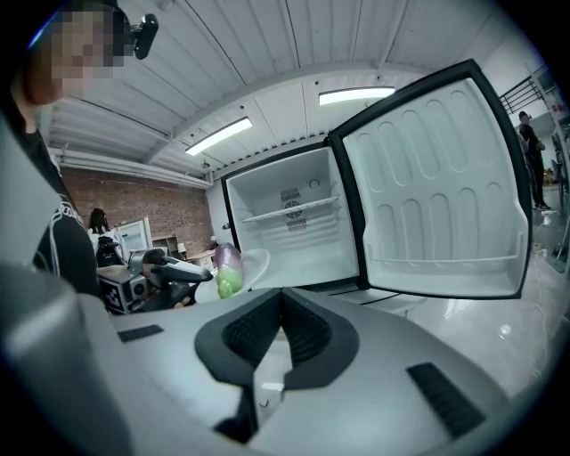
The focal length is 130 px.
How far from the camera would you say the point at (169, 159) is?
roughly 219.0 centimetres
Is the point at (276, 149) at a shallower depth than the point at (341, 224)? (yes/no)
no
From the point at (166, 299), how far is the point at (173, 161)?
roughly 347.1 centimetres
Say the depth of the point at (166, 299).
roughly 16.7 centimetres
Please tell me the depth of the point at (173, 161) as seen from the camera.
roughly 230.8 centimetres
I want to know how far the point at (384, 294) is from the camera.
roughly 31.7 centimetres
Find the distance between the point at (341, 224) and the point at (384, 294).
roughly 27.7 centimetres
